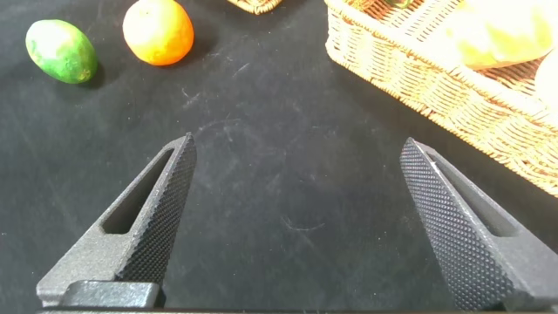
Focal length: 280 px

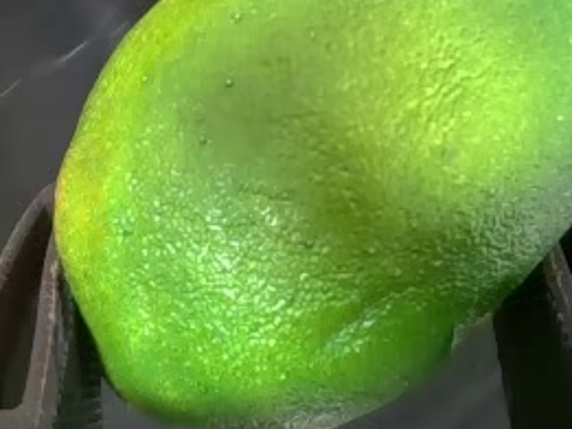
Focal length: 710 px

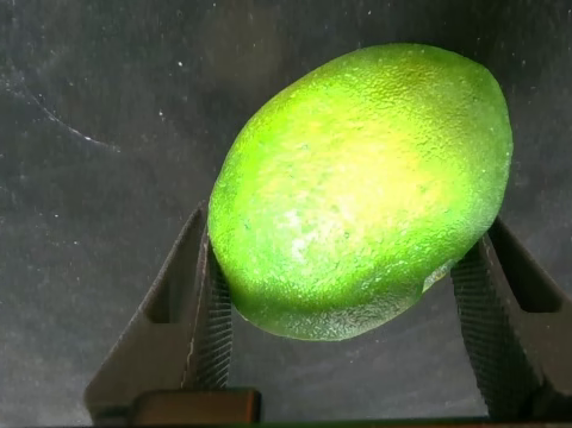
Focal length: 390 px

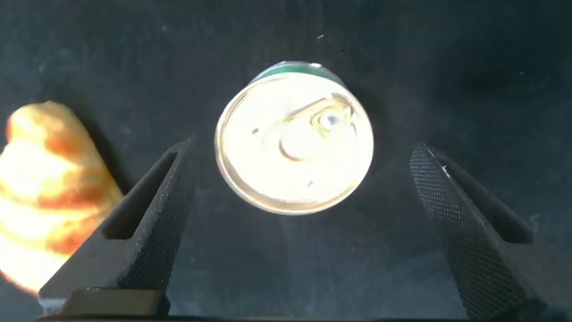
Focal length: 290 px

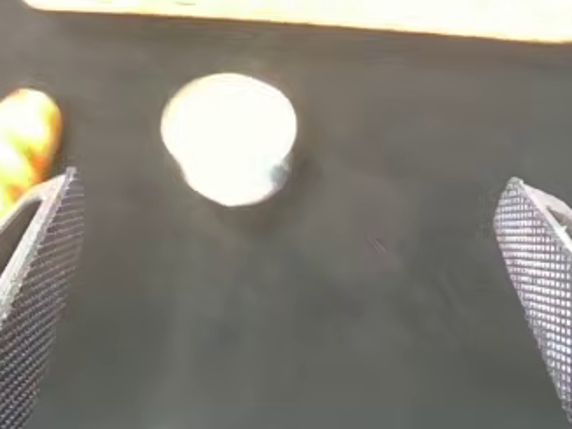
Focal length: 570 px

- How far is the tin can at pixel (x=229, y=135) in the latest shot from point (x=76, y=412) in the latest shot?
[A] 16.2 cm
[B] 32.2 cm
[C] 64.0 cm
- [A]
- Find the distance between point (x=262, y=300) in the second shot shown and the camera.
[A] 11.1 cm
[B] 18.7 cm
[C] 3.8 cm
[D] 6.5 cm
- [D]
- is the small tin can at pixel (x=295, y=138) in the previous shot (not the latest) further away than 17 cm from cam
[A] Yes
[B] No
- [B]
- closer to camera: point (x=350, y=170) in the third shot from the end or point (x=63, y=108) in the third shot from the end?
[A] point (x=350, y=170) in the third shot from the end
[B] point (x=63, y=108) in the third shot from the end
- [A]
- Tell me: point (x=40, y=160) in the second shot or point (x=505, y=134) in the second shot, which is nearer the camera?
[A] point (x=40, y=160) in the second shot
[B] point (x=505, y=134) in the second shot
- [B]
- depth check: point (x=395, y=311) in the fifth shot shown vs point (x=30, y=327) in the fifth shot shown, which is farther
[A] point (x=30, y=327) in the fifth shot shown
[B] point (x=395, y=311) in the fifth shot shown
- [B]
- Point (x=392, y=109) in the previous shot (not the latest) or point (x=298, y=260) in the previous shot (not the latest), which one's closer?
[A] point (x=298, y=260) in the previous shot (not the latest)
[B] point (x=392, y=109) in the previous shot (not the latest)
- [B]
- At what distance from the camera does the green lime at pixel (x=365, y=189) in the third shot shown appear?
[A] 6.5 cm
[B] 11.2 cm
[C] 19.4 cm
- [A]
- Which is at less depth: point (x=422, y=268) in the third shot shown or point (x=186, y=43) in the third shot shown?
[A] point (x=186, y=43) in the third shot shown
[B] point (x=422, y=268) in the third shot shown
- [B]
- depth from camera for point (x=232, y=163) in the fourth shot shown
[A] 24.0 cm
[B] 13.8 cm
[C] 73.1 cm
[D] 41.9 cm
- [B]
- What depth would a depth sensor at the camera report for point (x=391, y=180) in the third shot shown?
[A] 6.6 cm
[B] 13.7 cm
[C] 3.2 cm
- [A]
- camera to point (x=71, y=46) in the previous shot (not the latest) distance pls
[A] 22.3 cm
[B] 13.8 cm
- [B]
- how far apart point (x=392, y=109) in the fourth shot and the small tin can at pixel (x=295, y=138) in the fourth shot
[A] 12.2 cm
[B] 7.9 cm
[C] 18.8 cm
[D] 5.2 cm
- [D]
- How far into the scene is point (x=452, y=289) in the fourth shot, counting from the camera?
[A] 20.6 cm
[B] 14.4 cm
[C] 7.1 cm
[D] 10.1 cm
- [A]
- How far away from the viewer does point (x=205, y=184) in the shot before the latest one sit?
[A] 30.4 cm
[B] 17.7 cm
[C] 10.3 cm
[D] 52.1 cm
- [B]
